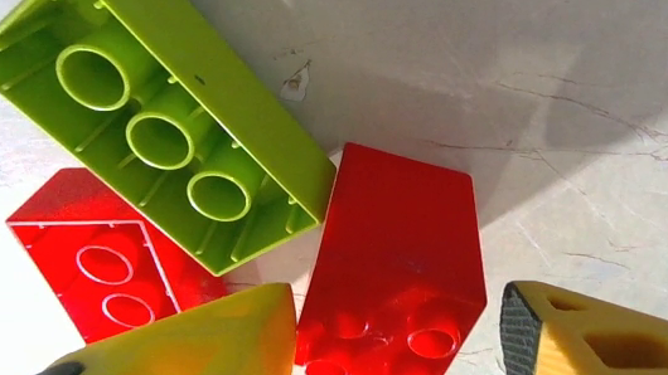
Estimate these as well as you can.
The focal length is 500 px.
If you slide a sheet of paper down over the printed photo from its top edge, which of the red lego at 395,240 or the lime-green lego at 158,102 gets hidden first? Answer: the lime-green lego
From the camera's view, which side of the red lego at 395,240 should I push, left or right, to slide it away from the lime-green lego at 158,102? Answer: left
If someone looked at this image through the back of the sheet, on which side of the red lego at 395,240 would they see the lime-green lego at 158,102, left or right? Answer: right
